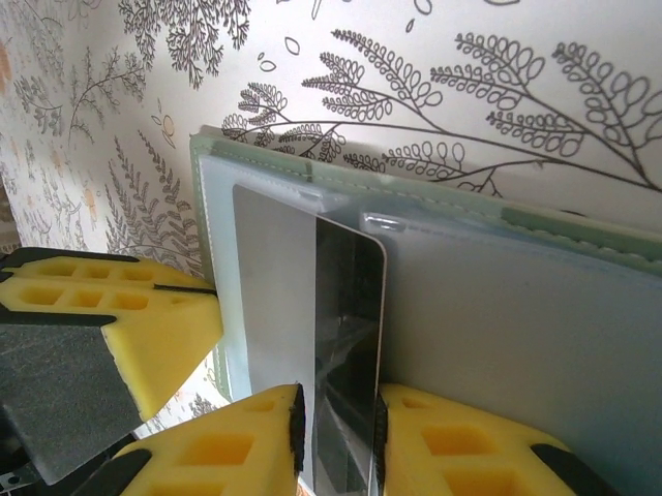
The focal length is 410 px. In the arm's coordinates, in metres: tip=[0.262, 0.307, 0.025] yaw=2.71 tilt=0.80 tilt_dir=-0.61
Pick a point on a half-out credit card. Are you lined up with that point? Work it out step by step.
Half-out credit card: at (347, 310)
Spot straight below the gripper: (340, 400)
Offset right in the picture ~ 0.001 m
Offset up in the picture ~ 0.022 m
Picture right, in the arm's axes = (cos(yaw), sin(yaw)) = (cos(2.71), sin(2.71)) = (-0.908, 0.418)
Picture up, in the arm's axes = (-sin(yaw), cos(yaw)) = (-0.418, -0.908)
Move = offset right * picture right + offset up * picture up = 0.001 * (-0.908, 0.418) + 0.022 * (-0.418, -0.908) = (-0.010, -0.020) m
Target = tip + move = (0.262, 0.307) + (-0.010, -0.020) = (0.252, 0.287) m
Distance to move = sqrt((-0.010)**2 + (-0.020)**2) = 0.022 m
Lined up (within 0.02 m)? 0.022 >= 0.02, so no
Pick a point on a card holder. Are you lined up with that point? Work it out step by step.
Card holder: at (455, 196)
Spot straight below the gripper: (340, 400)
Offset right in the picture ~ 0.019 m
Offset up in the picture ~ 0.049 m
Picture right, in the arm's axes = (cos(yaw), sin(yaw)) = (cos(2.71), sin(2.71)) = (-0.908, 0.418)
Picture up, in the arm's axes = (-sin(yaw), cos(yaw)) = (-0.418, -0.908)
Move = offset right * picture right + offset up * picture up = 0.019 * (-0.908, 0.418) + 0.049 * (-0.418, -0.908) = (-0.038, -0.037) m
Target = tip + move = (0.262, 0.307) + (-0.038, -0.037) = (0.224, 0.270) m
Distance to move = sqrt((-0.038)**2 + (-0.037)**2) = 0.053 m
Lined up (within 0.02 m)? 0.053 >= 0.02, so no
